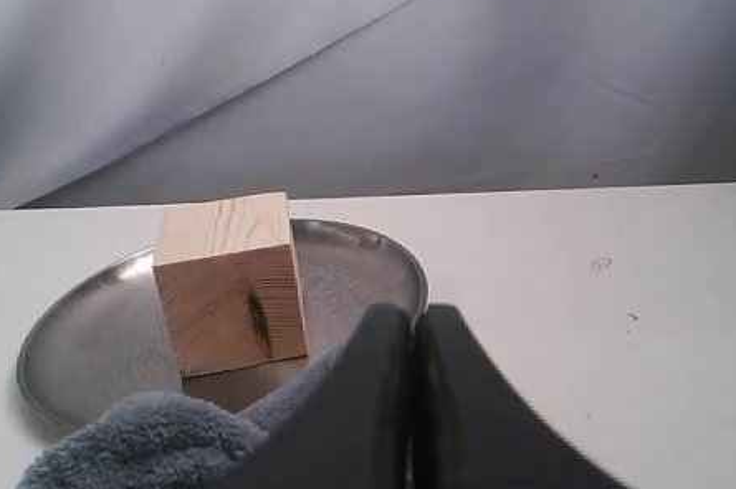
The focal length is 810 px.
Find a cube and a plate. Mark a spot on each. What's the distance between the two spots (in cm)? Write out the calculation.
Cube: pixel (229, 283), depth ≈ 48.4 cm
Plate: pixel (80, 336), depth ≈ 55.5 cm
Difference across the image ≈ 12.3 cm
Depth difference = 55.5 − 48.4 = 7.1 cm
Straight-line distance = √(difference across the image² + depth difference²) = √(12.3² + 7.1²) = 14.2 cm
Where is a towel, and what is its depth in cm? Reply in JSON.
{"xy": [123, 478], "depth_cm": 28.0}
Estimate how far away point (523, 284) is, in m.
0.57
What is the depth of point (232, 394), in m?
0.48
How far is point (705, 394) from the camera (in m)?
0.45
